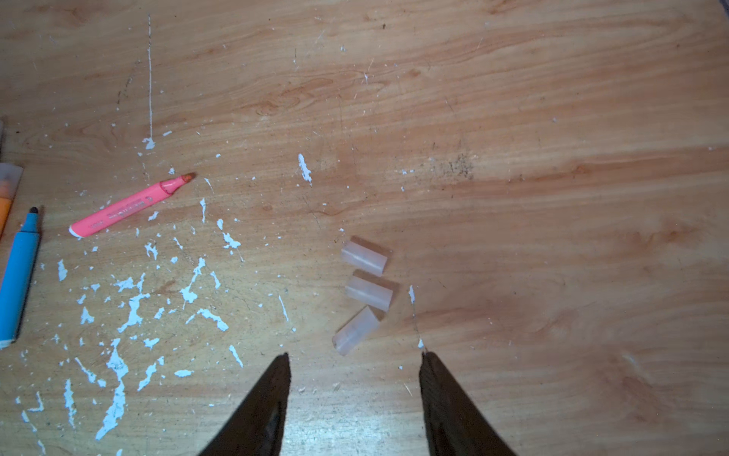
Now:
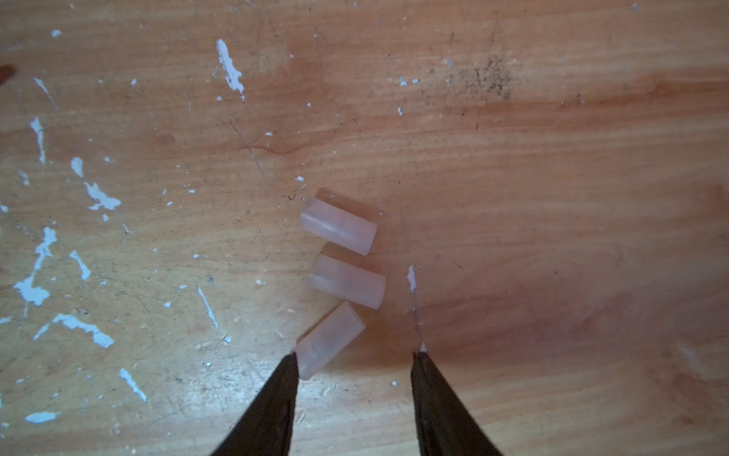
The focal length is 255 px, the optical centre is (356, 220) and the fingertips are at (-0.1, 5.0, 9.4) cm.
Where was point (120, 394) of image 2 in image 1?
[228, 361]
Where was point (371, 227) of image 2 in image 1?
[385, 259]
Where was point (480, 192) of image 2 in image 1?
[456, 237]
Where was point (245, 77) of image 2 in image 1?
[312, 173]
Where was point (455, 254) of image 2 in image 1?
[440, 278]
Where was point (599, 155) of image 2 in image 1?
[540, 212]
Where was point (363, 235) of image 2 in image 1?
[379, 263]
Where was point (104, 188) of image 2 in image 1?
[232, 236]
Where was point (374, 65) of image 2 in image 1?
[386, 163]
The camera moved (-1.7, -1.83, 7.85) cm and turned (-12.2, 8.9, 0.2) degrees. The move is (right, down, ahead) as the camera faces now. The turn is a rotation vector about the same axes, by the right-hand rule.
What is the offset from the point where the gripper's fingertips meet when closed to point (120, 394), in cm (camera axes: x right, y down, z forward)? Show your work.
Match in image 1: (228, 361)
Lens distortion: small
Without the rotation = (228, 361) rotated by (12.2, -8.9, -0.2) degrees = (189, 306)
Parallax in y = 306 - 394 = -88 px
Pixels from centre = 306 - 220 = 86 px
Depth = (focal length * move down - pixels from centre * move ahead) / parallax = (255 * (-1.83) - 86 * 7.85) / (-88) = (-466.65 - 675.1) / (-88) = -1141.75 / (-88) = 13.0 cm
Right of the camera ~ -12.0 cm
Down from the camera ~ 8.3 cm
From the fingertips = (right, down, depth) - fingertips = (-12.0, 8.3, 13.0) - (-0.1, 5.0, 9.4) = (-11.9, 3.3, 3.6) cm
Between the fingers? no
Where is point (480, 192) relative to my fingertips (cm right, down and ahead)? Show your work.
Match in image 1: (456, 237)
Lens distortion: small
Without the rotation = (456, 237) rotated by (12.2, -8.9, -0.2) degrees = (413, 183)
Parallax in x = 413 - 480 = -67 px
Pixels from centre = 413 - 356 = 57 px
Depth = (focal length * move right - pixels from centre * move ahead) / parallax = (255 * (-1.7) - 57 * 7.85) / (-67) = (-433.5 - 447.45) / (-67) = -880.95 / (-67) = 13.1 cm
Right of the camera = (x - centre x) * depth / focal length = (480 - 356) * 13.1 / 255 = 6.4 cm
Down from the camera = (y - centre y) * depth / focal length = (192 - 220) * 13.1 / 255 = -1.4 cm
From the fingertips = (right, down, depth) - fingertips = (6.4, -1.4, 13.1) - (-0.1, 5.0, 9.4) = (6.5, -6.4, 3.7) cm
Between the fingers? no
